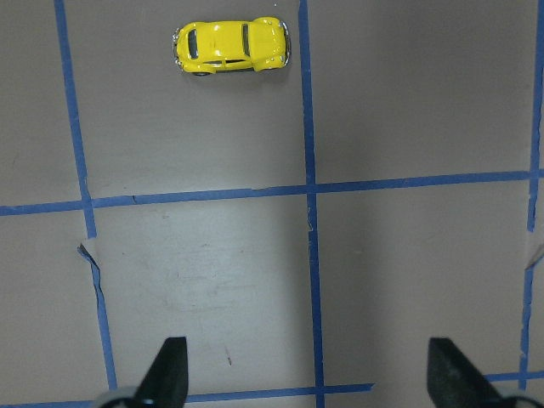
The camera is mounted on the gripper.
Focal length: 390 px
how long is the yellow beetle car at 206,48
A. 11.6 cm
B. 5.4 cm
A
